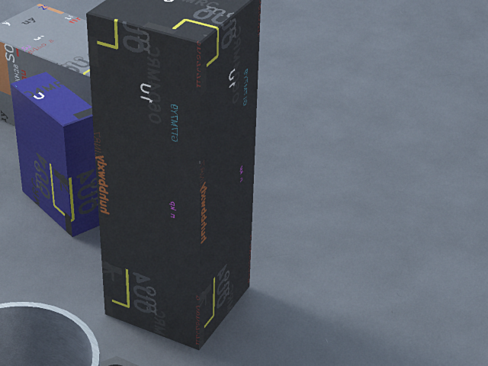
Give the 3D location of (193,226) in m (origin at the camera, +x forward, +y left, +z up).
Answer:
(0.569, 0.027, -0.023)

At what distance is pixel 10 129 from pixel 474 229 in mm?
355

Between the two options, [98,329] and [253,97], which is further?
[98,329]

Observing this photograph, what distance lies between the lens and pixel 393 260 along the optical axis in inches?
27.33

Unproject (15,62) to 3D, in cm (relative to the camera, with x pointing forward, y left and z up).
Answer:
(77.8, 16.7, 8.9)

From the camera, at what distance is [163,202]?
1.872 ft

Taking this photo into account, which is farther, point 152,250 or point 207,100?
point 152,250

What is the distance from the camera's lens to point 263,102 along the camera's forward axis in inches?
33.70

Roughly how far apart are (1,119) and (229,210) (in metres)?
0.292

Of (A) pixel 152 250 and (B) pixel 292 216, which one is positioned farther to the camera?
(B) pixel 292 216

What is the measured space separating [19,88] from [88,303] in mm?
149

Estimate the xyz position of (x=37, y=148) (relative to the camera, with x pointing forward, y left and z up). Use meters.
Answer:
(0.697, 0.135, 0.023)

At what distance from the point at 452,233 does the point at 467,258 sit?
0.027m

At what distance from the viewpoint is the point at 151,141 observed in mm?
552

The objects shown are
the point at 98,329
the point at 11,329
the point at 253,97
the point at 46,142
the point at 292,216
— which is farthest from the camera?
the point at 292,216

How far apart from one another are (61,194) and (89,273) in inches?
2.25

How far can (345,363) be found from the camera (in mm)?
615

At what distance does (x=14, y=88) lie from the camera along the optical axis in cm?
69.3

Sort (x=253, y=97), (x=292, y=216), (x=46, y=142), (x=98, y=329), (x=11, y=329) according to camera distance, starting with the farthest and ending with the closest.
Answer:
(x=292, y=216) > (x=46, y=142) > (x=98, y=329) > (x=253, y=97) > (x=11, y=329)

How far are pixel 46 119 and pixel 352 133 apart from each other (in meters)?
0.257

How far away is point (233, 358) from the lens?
61.5 centimetres

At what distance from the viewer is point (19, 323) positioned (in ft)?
1.686

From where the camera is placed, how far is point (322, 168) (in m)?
0.780
